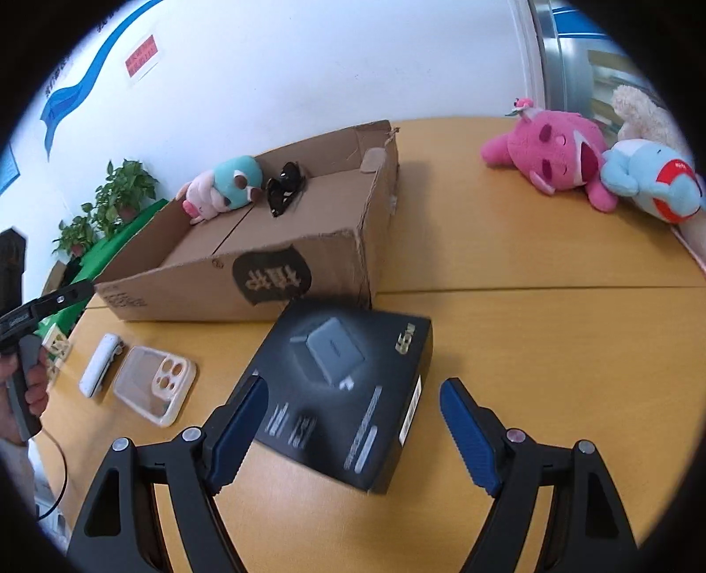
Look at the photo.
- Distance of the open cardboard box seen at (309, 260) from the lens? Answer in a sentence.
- In camera coordinates, the open cardboard box seen at (309, 260) has a depth of 16.2 centimetres.
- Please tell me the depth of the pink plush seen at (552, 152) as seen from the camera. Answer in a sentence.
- In camera coordinates, the pink plush seen at (552, 152) has a depth of 21.9 centimetres.
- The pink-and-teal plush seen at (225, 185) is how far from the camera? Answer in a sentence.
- The camera sees the pink-and-teal plush seen at (225, 185) at a depth of 40.2 centimetres.
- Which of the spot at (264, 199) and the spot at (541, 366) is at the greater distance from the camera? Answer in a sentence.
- When the spot at (264, 199) and the spot at (541, 366) are compared by camera distance, the farther is the spot at (264, 199).
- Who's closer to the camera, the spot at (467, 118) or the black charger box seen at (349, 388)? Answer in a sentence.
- Looking at the spot at (467, 118) and the black charger box seen at (349, 388), the camera sits closer to the black charger box seen at (349, 388).
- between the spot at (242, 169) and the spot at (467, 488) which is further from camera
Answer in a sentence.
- Of the spot at (242, 169) and the spot at (467, 488), the one with the larger depth is the spot at (242, 169).
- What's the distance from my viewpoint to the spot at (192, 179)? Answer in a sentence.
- From the lens, the spot at (192, 179) is about 97.3 centimetres away.
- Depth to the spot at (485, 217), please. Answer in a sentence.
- The estimated depth of the spot at (485, 217) from the camera is 26.1 centimetres.
